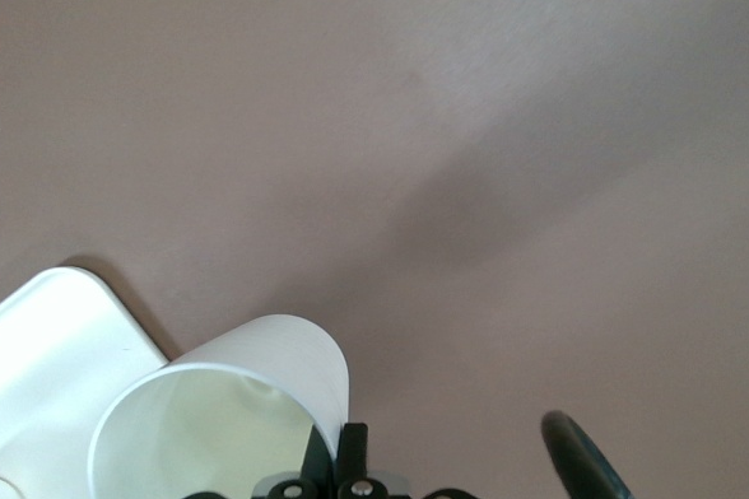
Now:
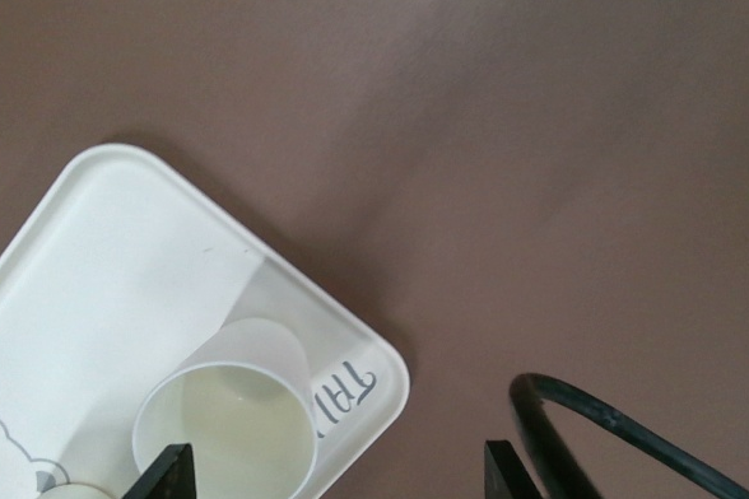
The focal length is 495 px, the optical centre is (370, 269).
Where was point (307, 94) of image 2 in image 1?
[219, 265]
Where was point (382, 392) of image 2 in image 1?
hidden
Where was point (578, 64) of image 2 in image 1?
[426, 296]
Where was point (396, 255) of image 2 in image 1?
hidden
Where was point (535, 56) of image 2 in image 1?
[393, 283]
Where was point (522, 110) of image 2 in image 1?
[376, 317]
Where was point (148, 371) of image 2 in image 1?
[67, 417]
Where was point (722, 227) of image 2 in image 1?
[519, 441]
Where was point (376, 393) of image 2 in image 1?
hidden
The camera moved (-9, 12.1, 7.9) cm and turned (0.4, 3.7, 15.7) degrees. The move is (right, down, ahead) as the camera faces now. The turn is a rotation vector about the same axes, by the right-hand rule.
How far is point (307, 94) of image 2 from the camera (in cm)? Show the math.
In image 1: (219, 265)
Lens distortion: small
Corrected for the turn = (219, 265) rotated by (-0.4, -3.7, -15.7) degrees = (189, 315)
Parallax in y = 315 - 94 = 221 px
Pixels from centre = 315 - 269 = 46 px
Depth = (focal length * move down - pixels from centre * move ahead) / parallax = (495 * 12.1 - 46 * 7.9) / 221 = (5989.5 - 363.4) / 221 = 5626.1 / 221 = 25.5 cm
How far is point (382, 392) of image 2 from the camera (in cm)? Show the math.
In image 1: hidden, so can't triangulate
Depth by eye ≈ 29.2 cm
